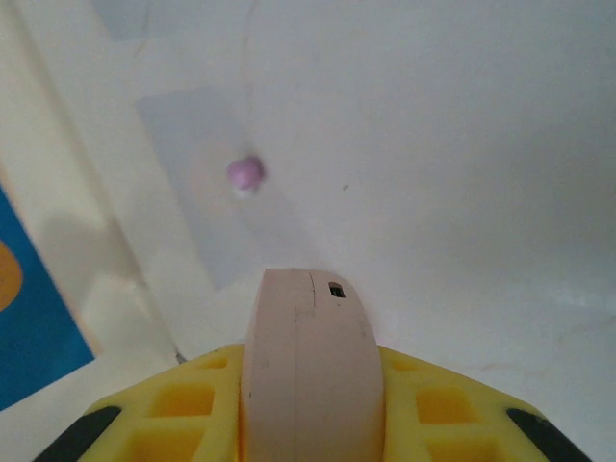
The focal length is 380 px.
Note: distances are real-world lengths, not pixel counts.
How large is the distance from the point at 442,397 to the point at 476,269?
2.60 inches

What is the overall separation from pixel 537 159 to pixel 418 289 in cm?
6.8

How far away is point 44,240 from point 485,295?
71.5 centimetres

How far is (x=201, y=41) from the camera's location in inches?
7.75

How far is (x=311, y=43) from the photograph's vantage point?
0.138m

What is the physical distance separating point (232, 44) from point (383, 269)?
0.408 ft

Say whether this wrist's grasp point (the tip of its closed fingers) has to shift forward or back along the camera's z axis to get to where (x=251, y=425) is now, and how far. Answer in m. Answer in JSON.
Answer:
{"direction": "back", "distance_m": 0.035}

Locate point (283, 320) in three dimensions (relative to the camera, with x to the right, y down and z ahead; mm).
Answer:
(-4, 17, 74)

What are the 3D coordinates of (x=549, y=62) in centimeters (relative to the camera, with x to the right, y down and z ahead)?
(5.5, -3.8, 8.4)

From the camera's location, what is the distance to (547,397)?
121 mm

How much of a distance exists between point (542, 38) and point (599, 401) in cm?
10.1

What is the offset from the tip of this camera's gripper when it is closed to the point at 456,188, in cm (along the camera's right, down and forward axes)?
(4.5, -4.7, 2.2)

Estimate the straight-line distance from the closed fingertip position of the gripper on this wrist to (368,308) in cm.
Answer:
8.9

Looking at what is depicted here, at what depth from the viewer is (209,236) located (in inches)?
12.29

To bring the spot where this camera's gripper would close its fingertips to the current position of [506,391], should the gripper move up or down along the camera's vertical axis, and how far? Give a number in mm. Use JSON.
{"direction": "down", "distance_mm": 23}

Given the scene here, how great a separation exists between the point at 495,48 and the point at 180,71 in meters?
0.193

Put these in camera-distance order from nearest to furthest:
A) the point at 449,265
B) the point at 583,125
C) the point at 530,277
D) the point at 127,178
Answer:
1. the point at 583,125
2. the point at 530,277
3. the point at 449,265
4. the point at 127,178

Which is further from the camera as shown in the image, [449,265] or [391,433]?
[449,265]

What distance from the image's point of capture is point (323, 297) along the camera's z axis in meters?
0.081

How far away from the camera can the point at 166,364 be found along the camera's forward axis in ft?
2.480

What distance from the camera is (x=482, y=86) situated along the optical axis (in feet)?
0.320

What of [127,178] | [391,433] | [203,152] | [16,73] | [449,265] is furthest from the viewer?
[16,73]

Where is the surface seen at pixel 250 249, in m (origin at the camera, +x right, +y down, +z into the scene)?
(-0.038, 0.013, 0.257)

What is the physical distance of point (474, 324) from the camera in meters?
0.132

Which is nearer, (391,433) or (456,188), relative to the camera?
(391,433)

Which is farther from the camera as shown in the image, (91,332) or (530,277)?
(91,332)

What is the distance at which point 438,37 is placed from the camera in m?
0.101
